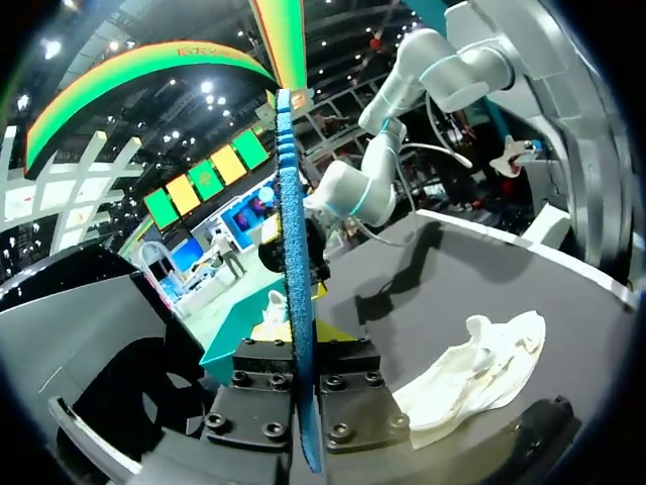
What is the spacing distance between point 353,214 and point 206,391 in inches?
88.17

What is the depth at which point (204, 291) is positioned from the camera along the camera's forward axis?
4660mm

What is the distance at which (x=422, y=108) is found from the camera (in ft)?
6.730

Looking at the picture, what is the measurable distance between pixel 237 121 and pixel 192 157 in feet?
6.379

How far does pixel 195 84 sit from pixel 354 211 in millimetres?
5366

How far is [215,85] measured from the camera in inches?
146.89

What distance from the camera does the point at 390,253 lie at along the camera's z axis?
0.797 metres

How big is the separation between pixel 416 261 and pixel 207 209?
7269 millimetres

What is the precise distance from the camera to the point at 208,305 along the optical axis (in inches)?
186.42

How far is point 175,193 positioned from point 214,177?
1529 mm

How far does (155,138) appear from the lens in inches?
160.19

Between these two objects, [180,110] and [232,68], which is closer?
[232,68]

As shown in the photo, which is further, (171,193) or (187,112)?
(171,193)

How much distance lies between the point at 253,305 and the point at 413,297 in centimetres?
61.0

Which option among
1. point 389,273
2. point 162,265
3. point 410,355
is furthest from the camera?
point 162,265

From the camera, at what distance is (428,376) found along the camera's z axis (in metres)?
0.217

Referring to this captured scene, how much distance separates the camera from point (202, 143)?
5.693 metres

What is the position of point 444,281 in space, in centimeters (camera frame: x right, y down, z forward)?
(33.2, 10.2, 47.4)

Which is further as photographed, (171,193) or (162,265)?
(171,193)

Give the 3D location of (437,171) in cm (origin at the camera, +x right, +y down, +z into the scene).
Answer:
(150.2, -87.2, 223.4)

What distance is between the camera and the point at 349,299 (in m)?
0.670

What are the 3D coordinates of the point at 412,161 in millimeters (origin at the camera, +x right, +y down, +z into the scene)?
(1219, -1020, 2375)

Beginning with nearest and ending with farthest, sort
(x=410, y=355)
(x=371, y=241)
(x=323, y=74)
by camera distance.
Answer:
(x=410, y=355), (x=371, y=241), (x=323, y=74)
